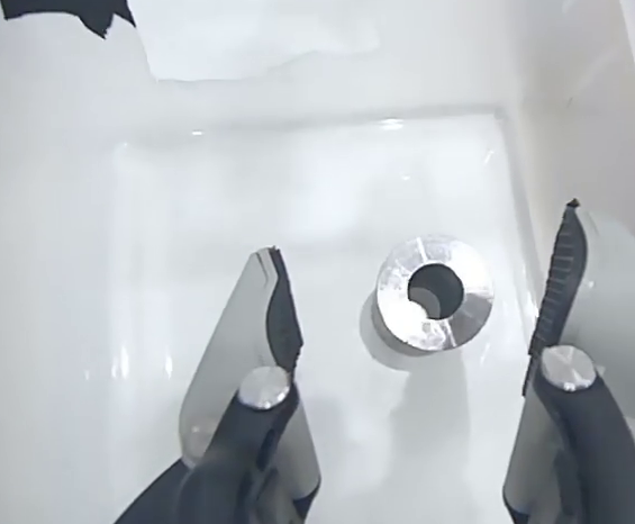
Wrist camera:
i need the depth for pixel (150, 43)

7 inches from the camera.

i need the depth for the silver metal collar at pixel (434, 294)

7 inches from the camera.

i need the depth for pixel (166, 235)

9 inches from the camera.

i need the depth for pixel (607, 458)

3 inches from the camera.

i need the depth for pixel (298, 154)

9 inches from the camera.

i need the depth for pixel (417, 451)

8 inches from the camera.

